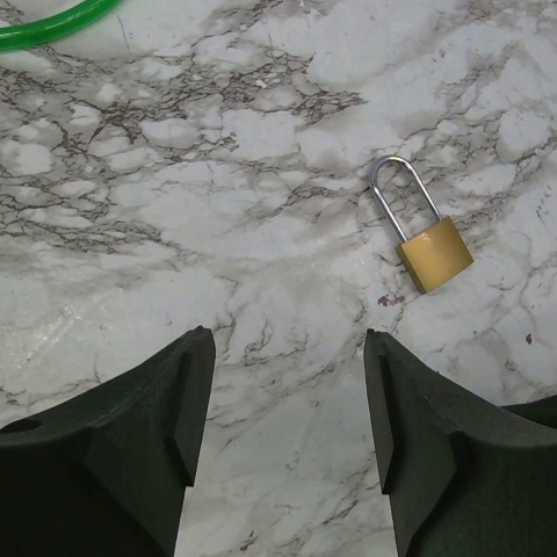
To check whether a tray fits between them, you run a ruler from the green tube @ (28,35) toward the brass padlock @ (435,255). Which way in the picture does it point, right or left?

right

Say the brass padlock @ (435,255) is blown rightward. Does it drift toward the edge or the middle of the image?

the edge

